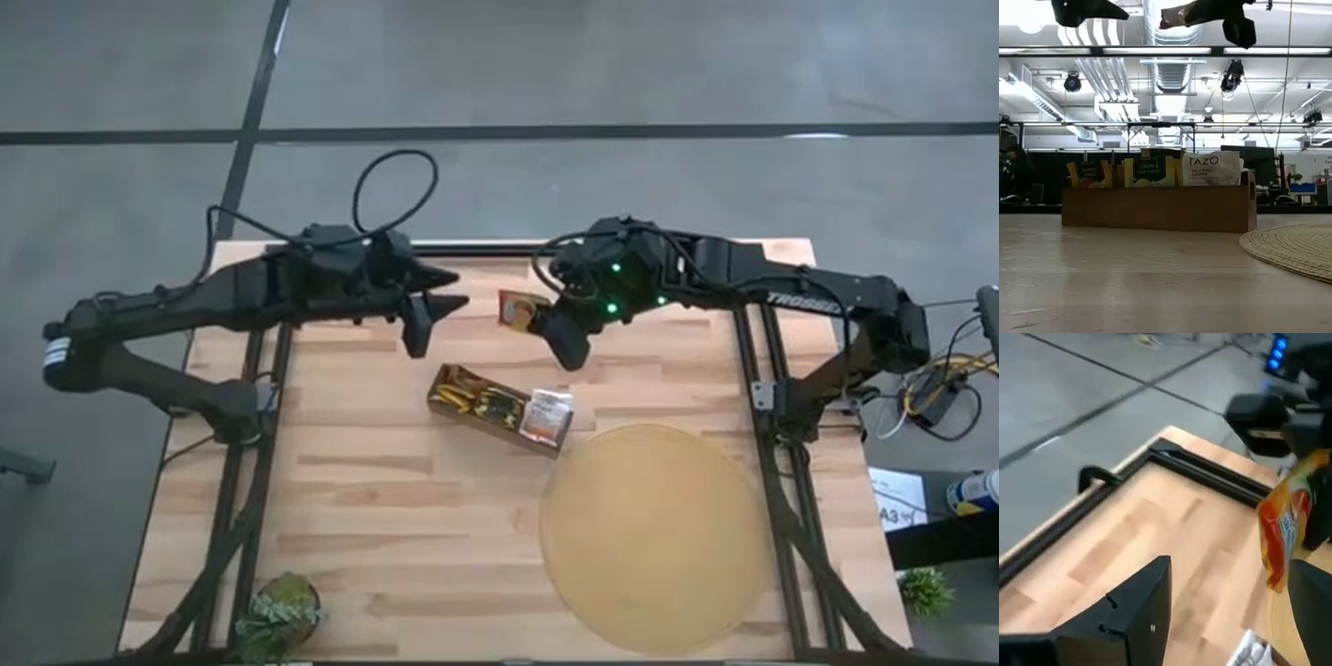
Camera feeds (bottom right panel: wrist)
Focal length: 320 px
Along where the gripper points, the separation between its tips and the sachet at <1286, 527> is 6.3 centimetres.
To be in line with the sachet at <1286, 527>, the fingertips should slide 3.3 centimetres to the right.
